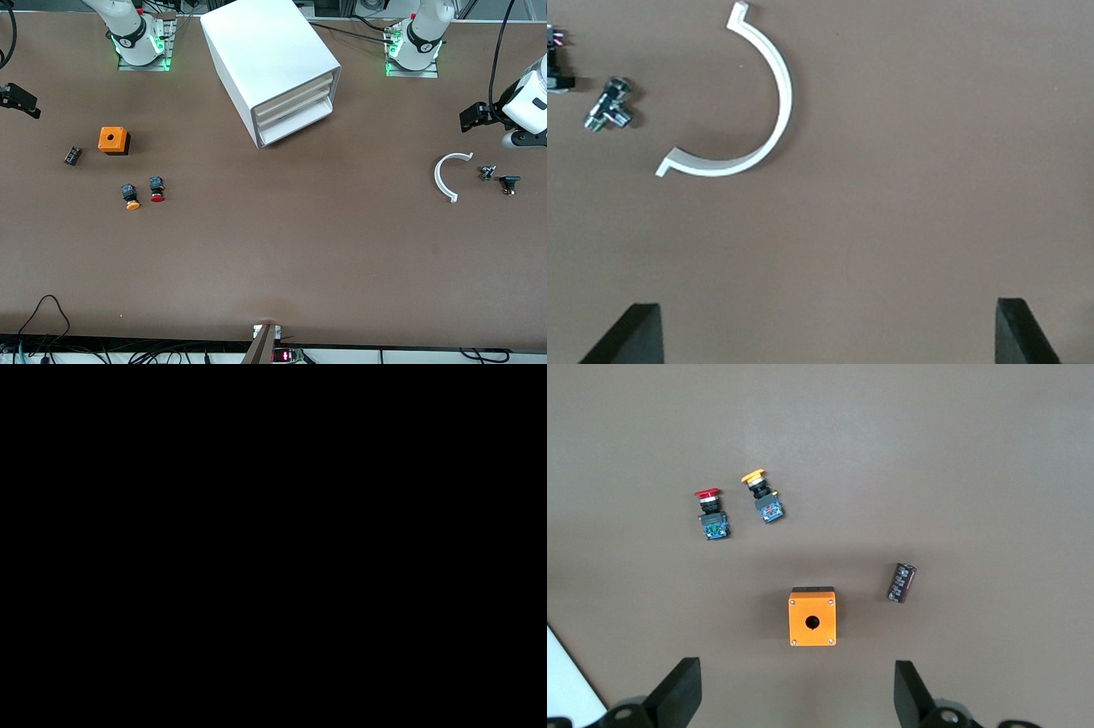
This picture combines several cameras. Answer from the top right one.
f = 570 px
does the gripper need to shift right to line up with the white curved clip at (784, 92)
nope
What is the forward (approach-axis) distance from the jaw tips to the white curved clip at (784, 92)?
The fingertips would draw level with the white curved clip at (784, 92) after a forward move of 15.1 inches.
